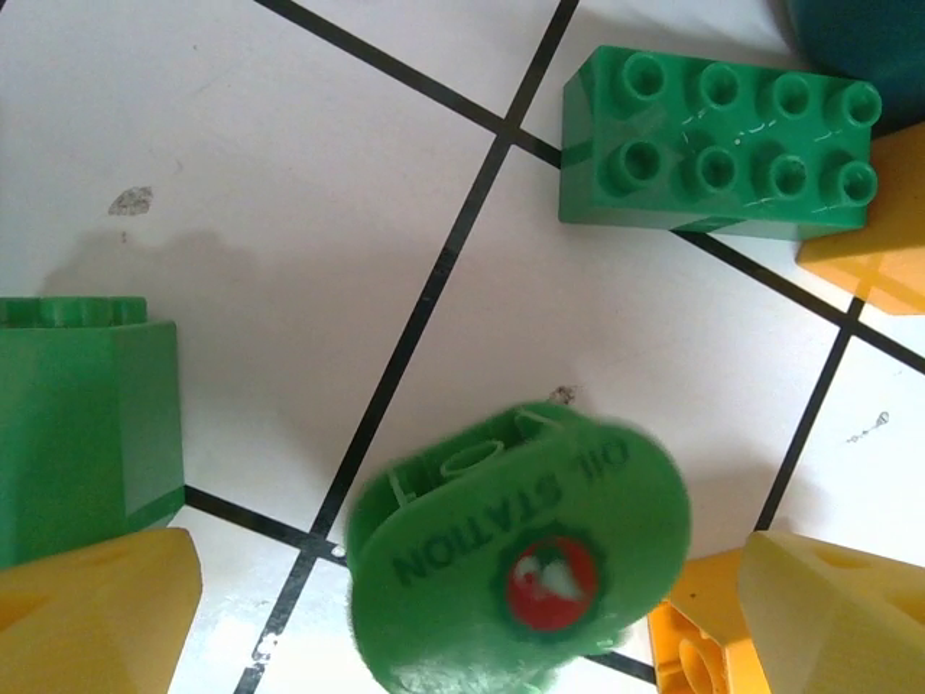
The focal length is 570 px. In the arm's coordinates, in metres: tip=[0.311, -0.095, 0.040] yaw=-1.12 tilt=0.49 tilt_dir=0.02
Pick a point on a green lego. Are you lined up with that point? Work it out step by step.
Green lego: at (680, 143)
Going straight down, the gripper lands at: (434, 501)
Error right in the picture ≈ 0.046 m
Error up in the picture ≈ 0.074 m
Picture right, in the arm's axes = (cos(yaw), sin(yaw)) = (cos(-1.12), sin(-1.12)) = (0.436, -0.900)
Picture up, in the arm's axes = (-sin(yaw), cos(yaw)) = (0.900, 0.436)
Move = error right × picture right + error up × picture up = 0.046 × (0.436, -0.900) + 0.074 × (0.900, 0.436) = (0.087, -0.009) m
New position = tip + move = (0.311, -0.095) + (0.087, -0.009) = (0.398, -0.104) m
Distance to move = √(0.087² + (-0.009)²) = 0.087 m
Lined up (within 0.02 m)? 0.087 ≥ 0.02, so no
